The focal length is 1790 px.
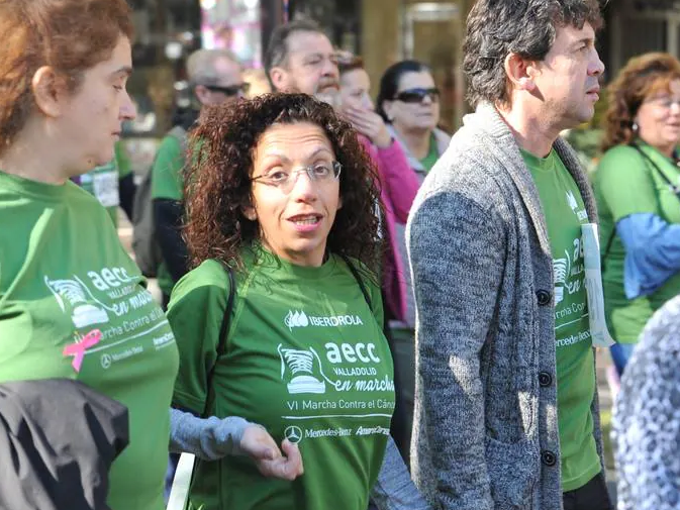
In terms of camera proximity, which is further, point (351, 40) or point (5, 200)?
point (351, 40)

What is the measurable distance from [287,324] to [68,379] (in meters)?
0.91

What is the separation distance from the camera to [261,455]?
135 inches

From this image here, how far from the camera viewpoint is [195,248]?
3.85 meters

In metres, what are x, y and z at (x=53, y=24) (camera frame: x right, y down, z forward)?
(-0.48, -0.39, 3.03)

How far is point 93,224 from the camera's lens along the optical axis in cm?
312

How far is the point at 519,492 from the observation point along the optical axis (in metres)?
3.70

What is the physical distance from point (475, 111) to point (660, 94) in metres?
2.96

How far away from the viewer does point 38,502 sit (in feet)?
8.74

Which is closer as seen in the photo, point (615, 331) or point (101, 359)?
point (101, 359)

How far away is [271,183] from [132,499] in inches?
39.2

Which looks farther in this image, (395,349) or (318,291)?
(395,349)

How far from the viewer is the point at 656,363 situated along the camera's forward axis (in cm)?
214

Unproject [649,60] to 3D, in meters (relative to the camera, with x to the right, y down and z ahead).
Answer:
(1.23, -0.78, 7.14)

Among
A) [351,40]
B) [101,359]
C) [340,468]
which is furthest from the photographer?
[351,40]

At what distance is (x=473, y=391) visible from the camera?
3666 mm

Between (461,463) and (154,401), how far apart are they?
84 centimetres

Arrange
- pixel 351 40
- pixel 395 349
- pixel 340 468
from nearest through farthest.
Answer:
pixel 340 468
pixel 395 349
pixel 351 40

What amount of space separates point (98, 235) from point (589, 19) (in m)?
1.45

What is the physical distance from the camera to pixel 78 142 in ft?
10.1

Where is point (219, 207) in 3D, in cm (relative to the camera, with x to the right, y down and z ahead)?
(-26, -10, 383)

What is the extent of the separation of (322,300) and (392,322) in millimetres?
2698

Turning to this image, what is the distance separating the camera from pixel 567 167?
4.19 meters
